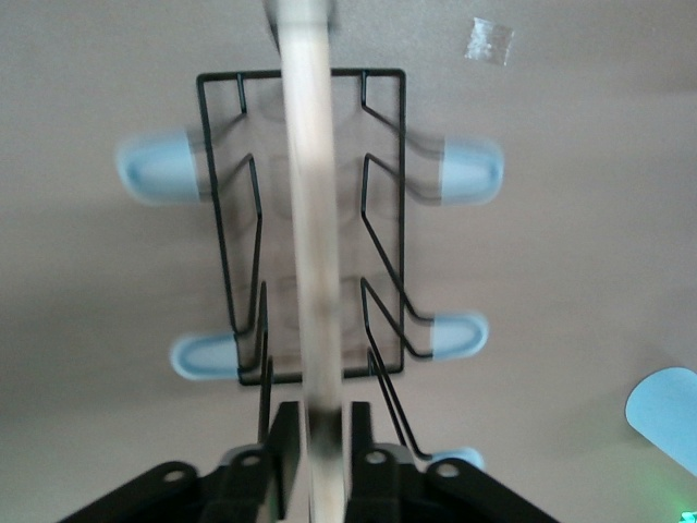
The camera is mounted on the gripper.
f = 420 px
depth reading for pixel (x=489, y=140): 0.30 meters
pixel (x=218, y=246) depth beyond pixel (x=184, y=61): 0.04 meters
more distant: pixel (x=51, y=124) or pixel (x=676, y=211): Pixel (x=676, y=211)
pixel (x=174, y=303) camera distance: 0.31 meters
